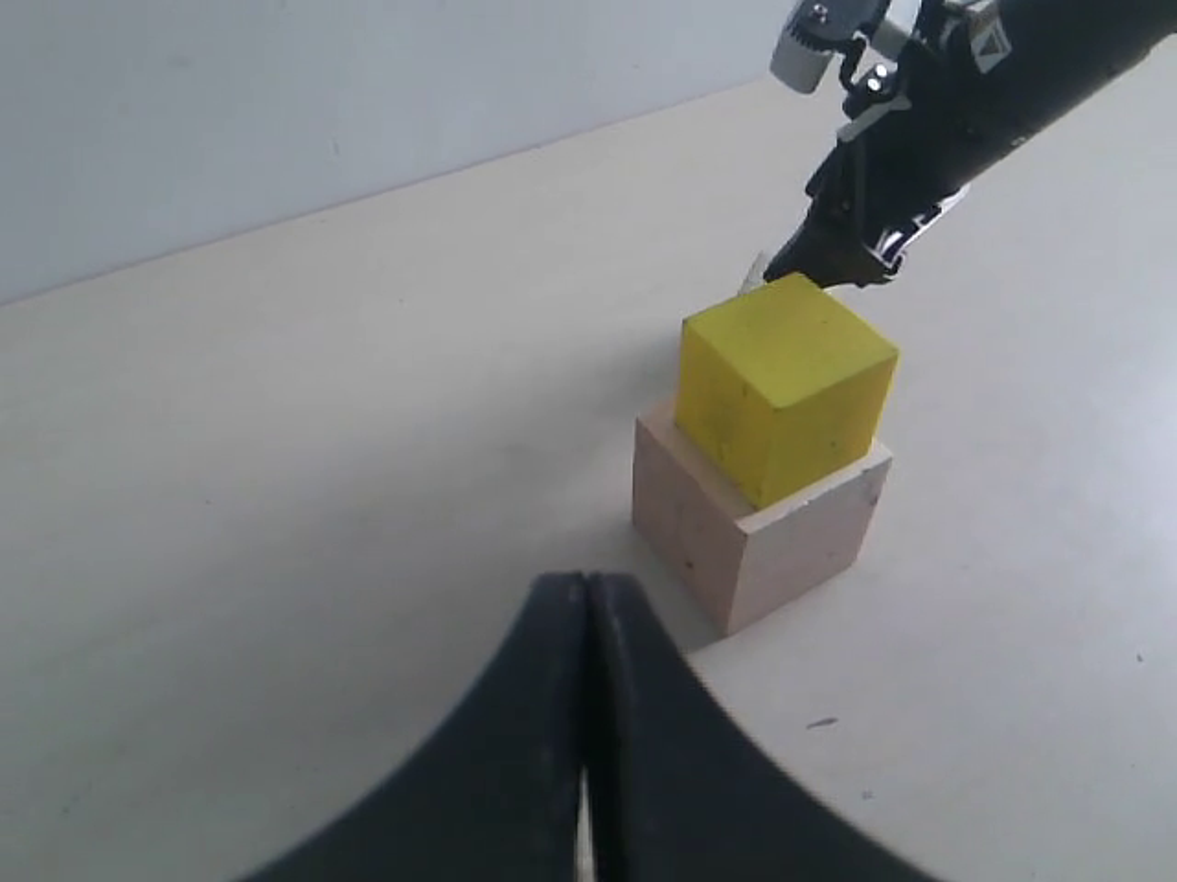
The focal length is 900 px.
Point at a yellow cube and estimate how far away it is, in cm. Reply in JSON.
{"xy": [786, 375], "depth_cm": 33.2}
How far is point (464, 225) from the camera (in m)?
0.646
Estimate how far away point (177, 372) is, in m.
0.538
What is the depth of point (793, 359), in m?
0.338
